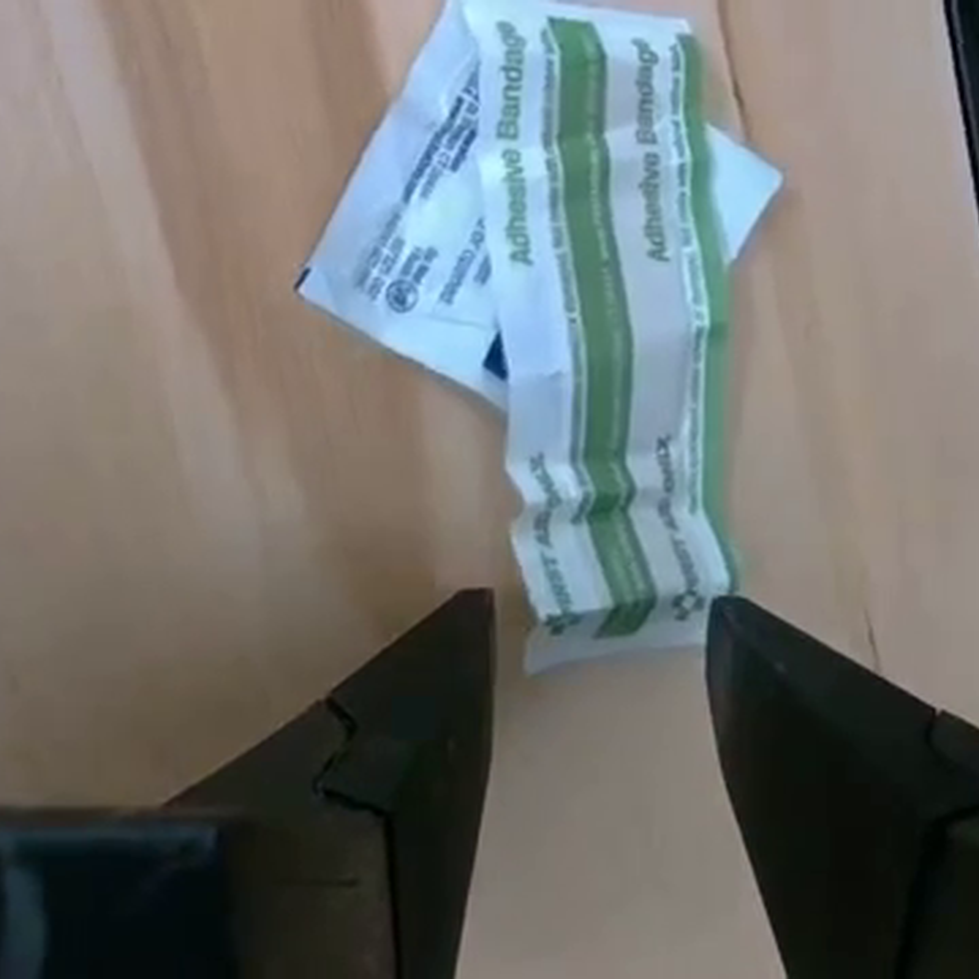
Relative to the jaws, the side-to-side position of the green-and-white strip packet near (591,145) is 0.2 cm left.
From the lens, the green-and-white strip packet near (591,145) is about 11.2 cm away.
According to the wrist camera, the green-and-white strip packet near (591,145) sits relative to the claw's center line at 5.9 cm up.
